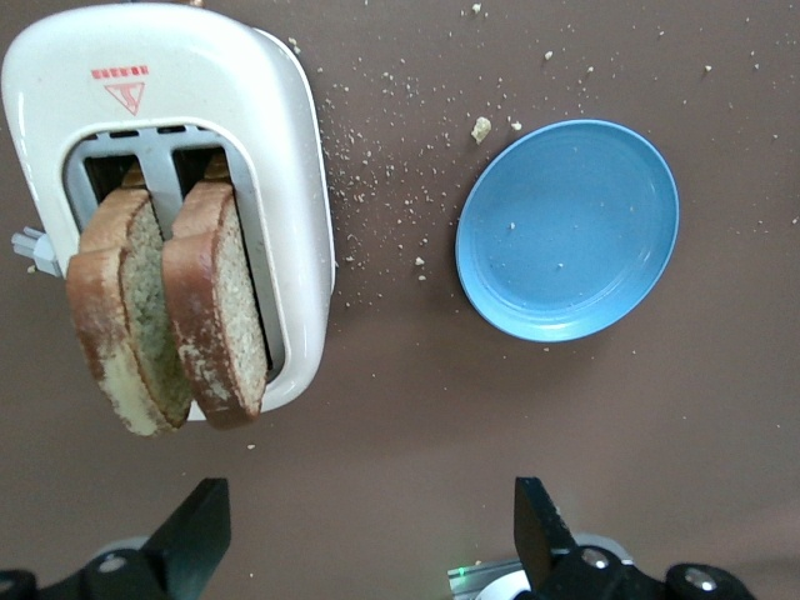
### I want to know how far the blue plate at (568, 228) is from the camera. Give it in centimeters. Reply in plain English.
From the viewpoint of this photo, the blue plate at (568, 228) is 43.3 centimeters away.

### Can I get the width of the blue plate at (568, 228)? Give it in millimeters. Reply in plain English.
Measured across, the blue plate at (568, 228) comes to 196 millimeters.

